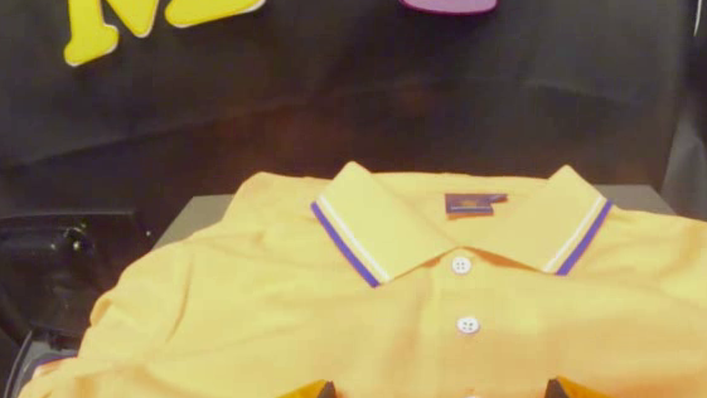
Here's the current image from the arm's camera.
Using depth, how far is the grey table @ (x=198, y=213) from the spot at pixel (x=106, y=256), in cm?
roughly 14.5 cm
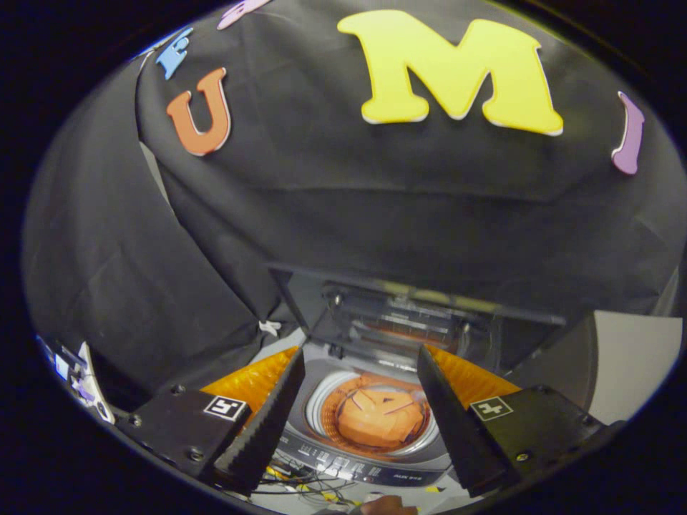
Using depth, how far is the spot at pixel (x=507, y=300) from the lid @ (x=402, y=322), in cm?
roughly 60.7 cm
